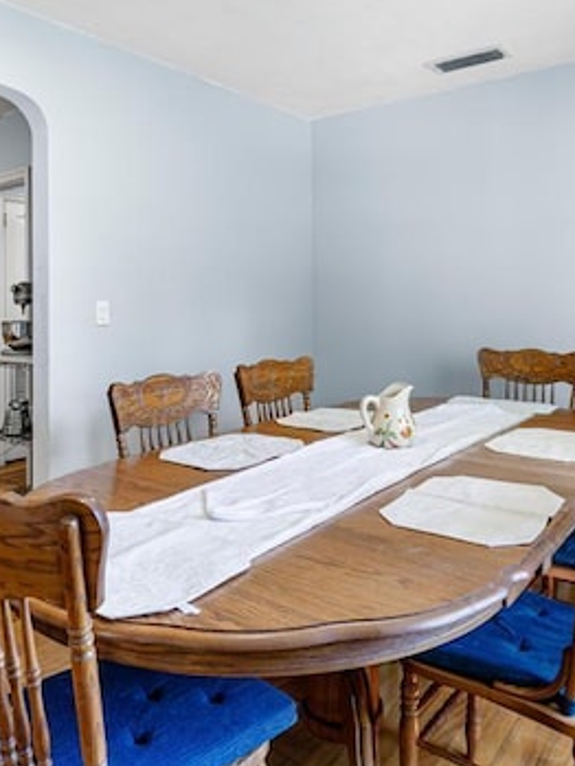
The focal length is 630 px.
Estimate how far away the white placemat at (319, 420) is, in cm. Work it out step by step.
Opposite edges: (276, 420), (363, 420)
True span: about 32.9 cm
Span in the image = 363 - 276 = 87 px
Depth = focal length * true span / span in the image = 630 * 32.9 / 87 = 238.2 cm
